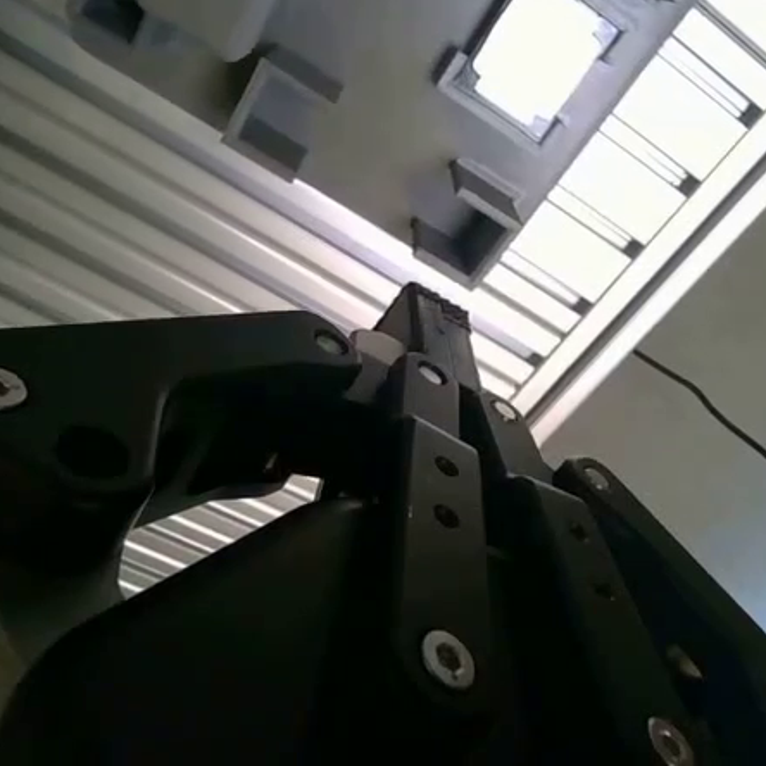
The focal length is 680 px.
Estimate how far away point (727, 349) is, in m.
1.336
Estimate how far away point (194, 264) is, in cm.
35.0
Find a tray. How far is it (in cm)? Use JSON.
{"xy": [370, 23], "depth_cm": 28.7}
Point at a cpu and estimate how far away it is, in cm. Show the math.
Position in the image: (542, 43)
Endpoints: (495, 23), (576, 84)
Span in pixels = √((576 − 495)² + (84 − 23)²) = 101 px
Real span ≈ 4.2 cm
Distance from the camera = focal length × real span / span in pixels = 680 × 4.2 / 101 = 28.3 cm
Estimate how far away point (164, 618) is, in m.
0.060
